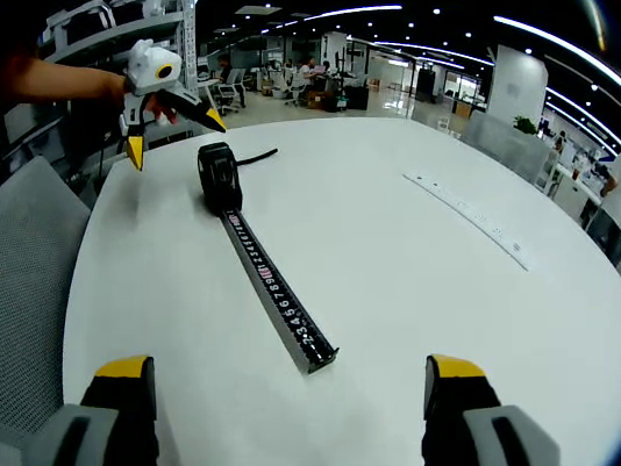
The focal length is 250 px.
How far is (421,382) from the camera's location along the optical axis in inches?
6.27

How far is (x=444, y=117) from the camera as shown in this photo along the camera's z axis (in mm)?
4401

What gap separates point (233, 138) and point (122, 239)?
402 millimetres

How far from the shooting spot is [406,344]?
18.8 centimetres

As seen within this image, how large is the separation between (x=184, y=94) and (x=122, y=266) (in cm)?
27.6

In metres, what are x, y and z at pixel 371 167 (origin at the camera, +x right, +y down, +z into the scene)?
(0.122, -0.129, 0.467)

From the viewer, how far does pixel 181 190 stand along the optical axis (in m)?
0.365

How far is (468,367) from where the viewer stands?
0.082 m

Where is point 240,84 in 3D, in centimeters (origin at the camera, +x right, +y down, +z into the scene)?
(-123.8, -276.4, 379.6)

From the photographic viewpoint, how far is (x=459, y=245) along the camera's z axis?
0.986 feet

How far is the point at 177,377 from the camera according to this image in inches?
5.80

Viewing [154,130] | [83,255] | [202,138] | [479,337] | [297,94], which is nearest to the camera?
[479,337]

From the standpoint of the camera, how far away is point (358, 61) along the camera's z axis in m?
4.843

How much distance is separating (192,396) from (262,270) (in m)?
0.134

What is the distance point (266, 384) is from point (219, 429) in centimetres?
5.2

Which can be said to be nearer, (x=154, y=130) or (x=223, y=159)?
(x=223, y=159)

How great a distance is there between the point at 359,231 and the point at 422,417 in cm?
22.3

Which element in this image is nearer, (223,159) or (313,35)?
(223,159)

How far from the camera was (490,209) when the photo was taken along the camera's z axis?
397mm

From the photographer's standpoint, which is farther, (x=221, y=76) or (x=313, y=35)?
(x=313, y=35)

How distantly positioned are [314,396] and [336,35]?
22.543ft

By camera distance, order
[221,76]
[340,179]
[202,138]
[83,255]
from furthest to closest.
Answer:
1. [221,76]
2. [202,138]
3. [340,179]
4. [83,255]

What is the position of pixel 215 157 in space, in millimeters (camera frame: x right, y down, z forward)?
(-116, -95, 279)
